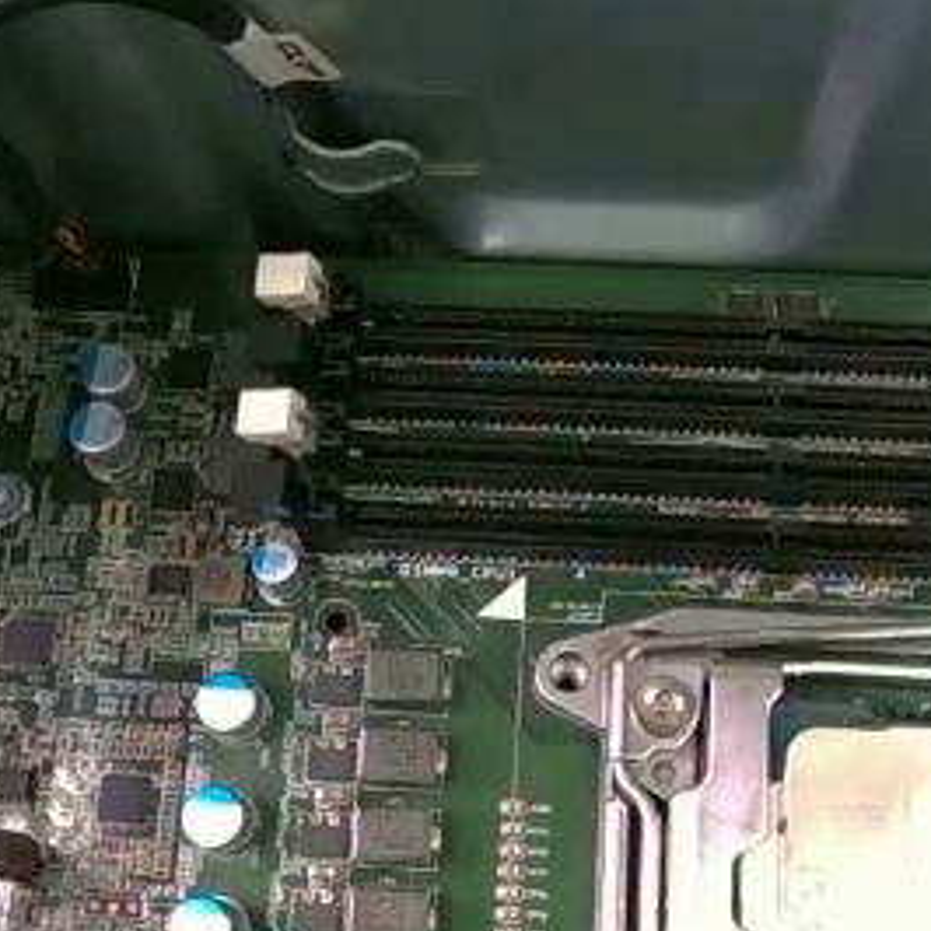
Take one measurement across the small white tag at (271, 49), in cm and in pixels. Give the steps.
Actual span ~ 1.0 cm
Opposite edges: (246, 24), (305, 83)
Apparent span = sqrt((305 - 246)**2 + (83 - 24)**2) = 83 px
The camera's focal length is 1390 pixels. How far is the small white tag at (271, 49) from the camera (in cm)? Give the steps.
Depth = focal length * actual span / apparent span = 1390 * 1.0 / 83 = 16.7 cm
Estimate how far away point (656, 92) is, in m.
0.175
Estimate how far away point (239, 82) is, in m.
0.174
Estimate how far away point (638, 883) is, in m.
0.178
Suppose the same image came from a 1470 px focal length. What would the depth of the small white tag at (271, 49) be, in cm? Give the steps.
Depth = focal length * actual span / apparent span = 1470 * 1.0 / 83 = 17.7 cm
